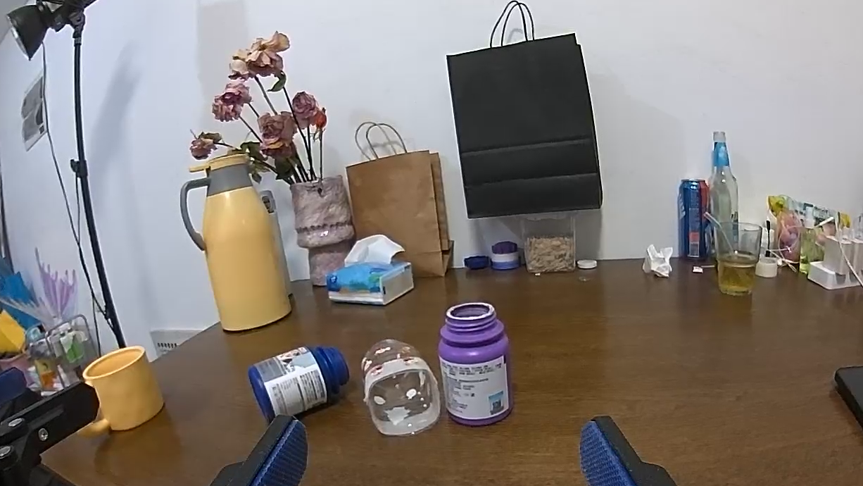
<question>If you widened the canvas to add room next to the purple bottle at <474, 364> on the side away from the blue bottle at <298, 379>, which edge would you extend, left or right?</question>
<answer>right</answer>
<question>Which is nearer the left edge of the frame, the blue bottle at <298, 379> or the purple bottle at <474, 364>?</question>
<answer>the blue bottle</answer>
